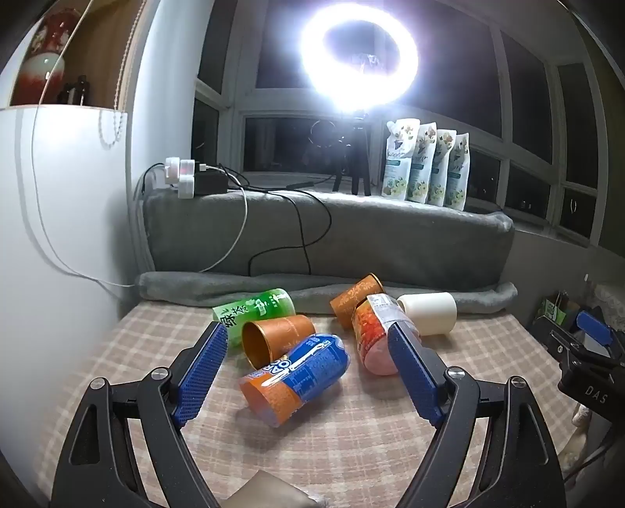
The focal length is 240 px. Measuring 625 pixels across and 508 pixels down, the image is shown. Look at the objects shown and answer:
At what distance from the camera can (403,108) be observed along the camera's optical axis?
96.9 centimetres

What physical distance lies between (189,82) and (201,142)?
397 mm

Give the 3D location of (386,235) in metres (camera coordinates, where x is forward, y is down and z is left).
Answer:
(0.423, -0.045, -0.143)

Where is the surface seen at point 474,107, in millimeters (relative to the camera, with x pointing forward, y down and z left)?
(935, -890, -965)

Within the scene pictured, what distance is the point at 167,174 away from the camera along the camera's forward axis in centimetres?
35.7

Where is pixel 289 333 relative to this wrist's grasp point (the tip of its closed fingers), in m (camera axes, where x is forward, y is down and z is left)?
(0.157, 0.056, 0.023)

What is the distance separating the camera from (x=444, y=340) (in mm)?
351

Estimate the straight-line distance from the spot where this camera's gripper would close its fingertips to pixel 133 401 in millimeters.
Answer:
97

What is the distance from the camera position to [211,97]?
0.722m

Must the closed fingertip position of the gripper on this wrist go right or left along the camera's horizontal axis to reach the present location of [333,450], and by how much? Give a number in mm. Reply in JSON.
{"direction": "right", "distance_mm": 26}

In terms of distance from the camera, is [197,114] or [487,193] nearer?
[197,114]

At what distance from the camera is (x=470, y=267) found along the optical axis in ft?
1.462

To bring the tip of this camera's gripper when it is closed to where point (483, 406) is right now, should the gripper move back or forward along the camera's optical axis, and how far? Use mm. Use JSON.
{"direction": "back", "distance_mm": 77}

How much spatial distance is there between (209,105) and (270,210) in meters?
0.786

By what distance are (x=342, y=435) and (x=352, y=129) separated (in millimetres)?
531

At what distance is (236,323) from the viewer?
1.011ft

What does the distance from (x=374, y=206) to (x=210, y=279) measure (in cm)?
32.3

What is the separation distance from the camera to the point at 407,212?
0.410 metres

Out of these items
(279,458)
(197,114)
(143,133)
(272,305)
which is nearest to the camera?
(279,458)

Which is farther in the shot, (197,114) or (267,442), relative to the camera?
(197,114)

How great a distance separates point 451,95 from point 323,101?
0.743 meters

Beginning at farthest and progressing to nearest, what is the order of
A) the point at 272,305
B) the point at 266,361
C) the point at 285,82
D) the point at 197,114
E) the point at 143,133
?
the point at 285,82 → the point at 197,114 → the point at 143,133 → the point at 272,305 → the point at 266,361

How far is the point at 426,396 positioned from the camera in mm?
67

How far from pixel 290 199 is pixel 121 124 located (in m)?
0.396

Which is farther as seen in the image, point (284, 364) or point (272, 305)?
point (272, 305)

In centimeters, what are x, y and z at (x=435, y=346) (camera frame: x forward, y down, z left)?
(34.2, 14.3, -21.2)

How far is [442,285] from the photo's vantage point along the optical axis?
1.513ft
